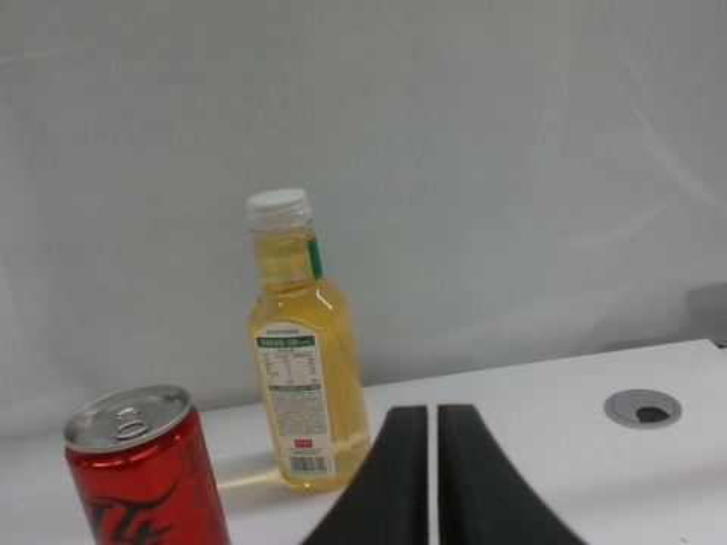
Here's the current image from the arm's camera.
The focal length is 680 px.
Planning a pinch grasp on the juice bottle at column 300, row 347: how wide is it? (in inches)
Probably around 2.6 inches.
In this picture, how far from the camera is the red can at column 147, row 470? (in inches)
The camera is 12.2 inches from the red can at column 147, row 470.
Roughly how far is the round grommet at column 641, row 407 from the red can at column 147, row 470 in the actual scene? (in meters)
I get 0.367 meters.
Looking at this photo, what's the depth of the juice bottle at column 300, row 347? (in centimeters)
Somewhere near 43.5 centimeters.
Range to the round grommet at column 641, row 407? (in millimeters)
I'd say 524 millimeters.
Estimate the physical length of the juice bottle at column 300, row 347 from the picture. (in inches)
Maybe 8.1 inches.
